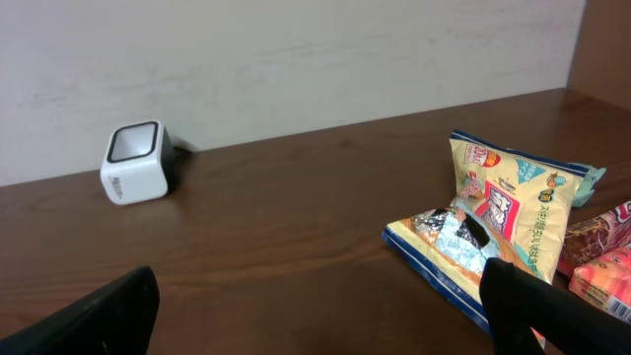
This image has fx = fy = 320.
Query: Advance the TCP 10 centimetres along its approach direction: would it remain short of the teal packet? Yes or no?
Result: yes
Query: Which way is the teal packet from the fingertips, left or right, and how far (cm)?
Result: 30.4 centimetres to the right
